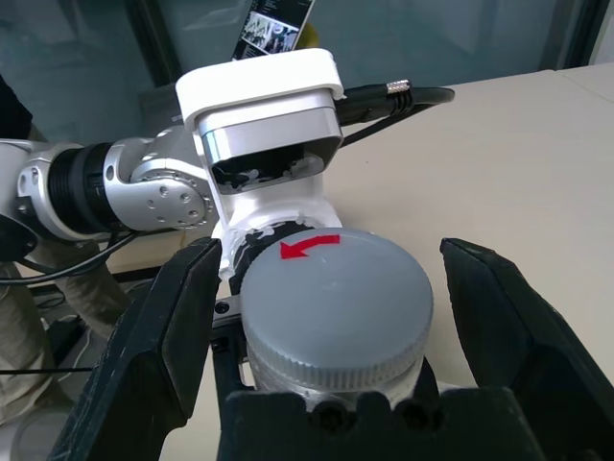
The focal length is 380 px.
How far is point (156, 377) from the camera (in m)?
0.076
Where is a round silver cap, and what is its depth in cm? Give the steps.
Location: (338, 300)
Edge pixels: (243, 315), (431, 304)
Span in the image = √((431 − 243)² + (315 − 304)²) = 188 px
Physical span ≈ 4.7 cm
Distance = focal length × physical span ÷ span in the image = 380 × 4.7 ÷ 188 = 9.5 cm
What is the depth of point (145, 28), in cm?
87.1
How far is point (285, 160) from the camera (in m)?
0.136
